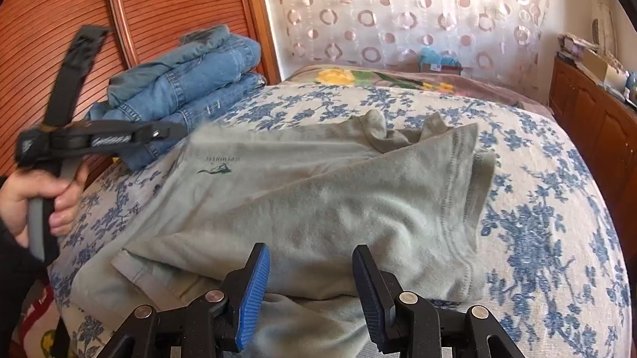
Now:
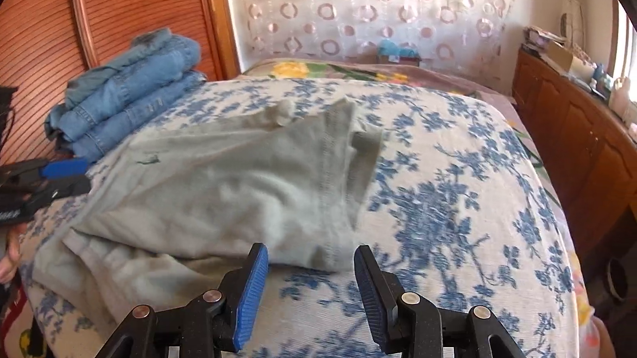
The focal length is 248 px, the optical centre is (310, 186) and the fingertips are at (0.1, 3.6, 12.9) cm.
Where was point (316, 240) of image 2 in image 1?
[454, 271]
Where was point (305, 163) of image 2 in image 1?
[432, 186]
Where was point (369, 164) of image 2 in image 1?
[483, 187]
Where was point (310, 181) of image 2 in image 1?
[433, 205]
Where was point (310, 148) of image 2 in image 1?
[437, 171]
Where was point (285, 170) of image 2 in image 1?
[410, 193]
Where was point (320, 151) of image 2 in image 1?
[446, 173]
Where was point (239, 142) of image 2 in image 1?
[338, 156]
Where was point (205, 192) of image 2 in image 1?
[318, 216]
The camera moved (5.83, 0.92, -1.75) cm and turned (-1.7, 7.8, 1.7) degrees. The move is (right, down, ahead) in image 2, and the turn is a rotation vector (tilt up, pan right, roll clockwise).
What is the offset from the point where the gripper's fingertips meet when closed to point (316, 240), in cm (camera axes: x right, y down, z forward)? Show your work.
Match in image 1: (454, 271)
Lens distortion: too large to triangulate
Estimated depth ≈ 14.1 cm
Right of the camera = (x - centre x) * depth / focal length = (316 - 310) * 14.1 / 248 = 0.3 cm
Down from the camera = (y - centre y) * depth / focal length = (240 - 186) * 14.1 / 248 = 3.1 cm
Offset = (right, down, depth) - fingertips = (0.3, 3.1, 14.1) - (0.1, 3.6, 12.9) = (0.2, -0.5, 1.2) cm
Would the fingertips close on that exact spot? maybe
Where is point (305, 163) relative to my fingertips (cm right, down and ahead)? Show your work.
Match in image 1: (432, 186)
Lens distortion: too large to triangulate
Estimated depth ≈ 16.6 cm
Right of the camera = (x - centre x) * depth / focal length = (305 - 310) * 16.6 / 248 = -0.3 cm
Down from the camera = (y - centre y) * depth / focal length = (163 - 186) * 16.6 / 248 = -1.5 cm
Offset = (right, down, depth) - fingertips = (-0.3, -1.5, 16.6) - (0.1, 3.6, 12.9) = (-0.4, -5.1, 3.7) cm
Would the fingertips close on that exact spot? no
